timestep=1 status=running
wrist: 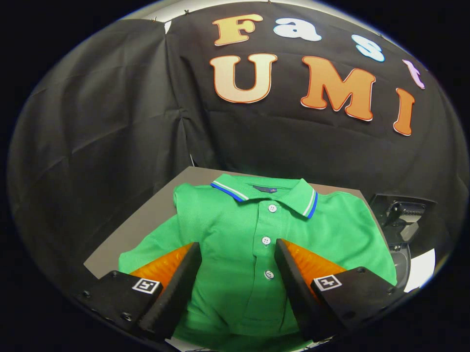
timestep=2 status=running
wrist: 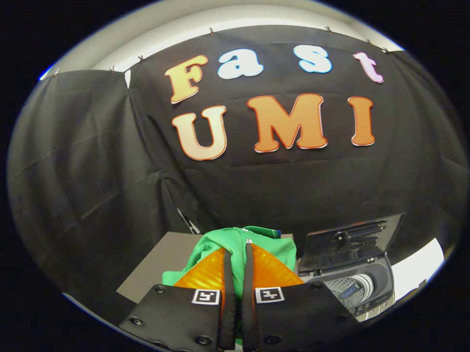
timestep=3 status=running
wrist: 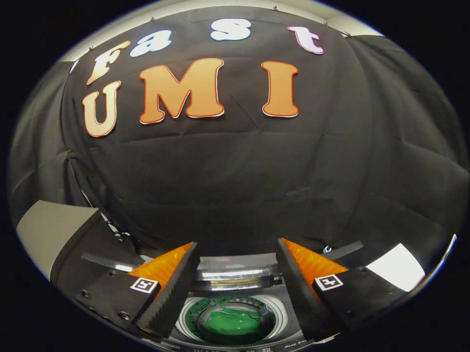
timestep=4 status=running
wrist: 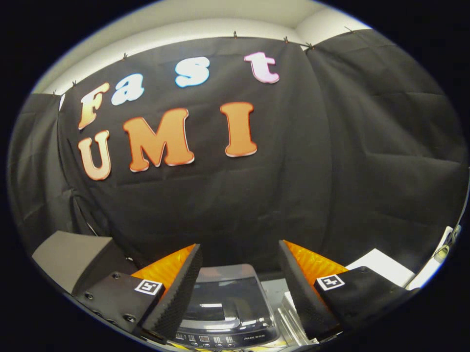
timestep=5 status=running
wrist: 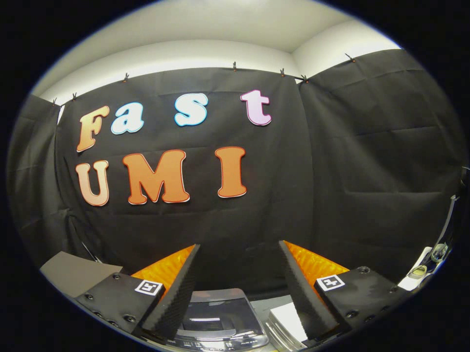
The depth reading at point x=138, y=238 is 790 millimetres.
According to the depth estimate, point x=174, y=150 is 805 millimetres from the camera.
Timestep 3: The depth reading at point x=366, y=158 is 642 millimetres.
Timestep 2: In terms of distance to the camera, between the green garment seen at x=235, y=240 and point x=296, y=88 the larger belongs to point x=296, y=88.
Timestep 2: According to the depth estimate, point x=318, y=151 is 732 millimetres from the camera.
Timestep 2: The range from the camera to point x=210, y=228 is 1176 millimetres.
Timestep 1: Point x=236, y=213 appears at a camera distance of 188 millimetres.
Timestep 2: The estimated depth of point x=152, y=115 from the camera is 835 millimetres.
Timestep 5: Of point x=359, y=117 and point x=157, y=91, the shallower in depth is point x=359, y=117.
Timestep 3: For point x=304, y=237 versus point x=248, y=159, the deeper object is point x=304, y=237.
